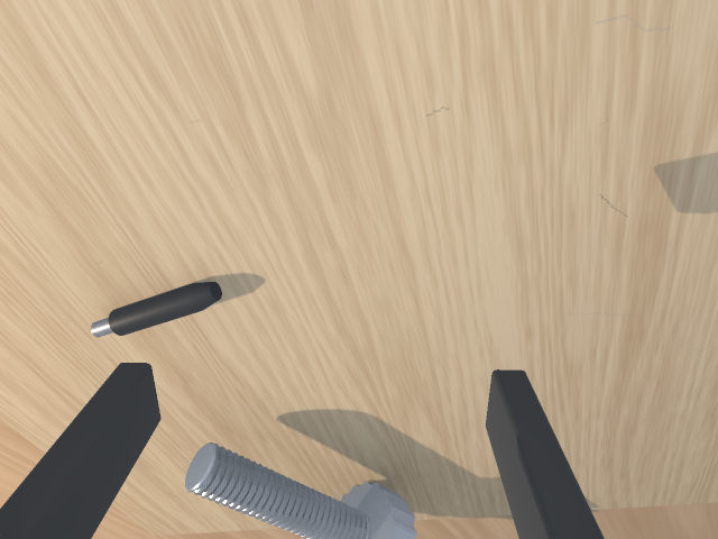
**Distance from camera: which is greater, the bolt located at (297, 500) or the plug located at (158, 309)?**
The bolt

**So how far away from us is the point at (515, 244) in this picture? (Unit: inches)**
~5.9 inches

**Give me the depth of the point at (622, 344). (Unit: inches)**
~7.0 inches

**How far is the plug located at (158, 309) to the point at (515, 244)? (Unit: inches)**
~4.4 inches

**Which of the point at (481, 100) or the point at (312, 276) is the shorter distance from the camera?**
The point at (481, 100)

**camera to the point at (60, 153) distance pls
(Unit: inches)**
~5.4 inches

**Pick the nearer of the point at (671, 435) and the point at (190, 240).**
The point at (190, 240)

